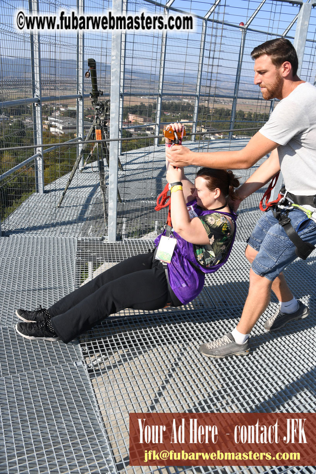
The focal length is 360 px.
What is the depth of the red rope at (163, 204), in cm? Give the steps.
Endpoints: (167, 183), (169, 226)
True span ≈ 24.9 cm
Apparent span = √((169 - 167)² + (226 - 183)²) = 43 px
Distance from the camera = focal length × true span / apparent span = 360 × 24.9 / 43 = 208.5 cm
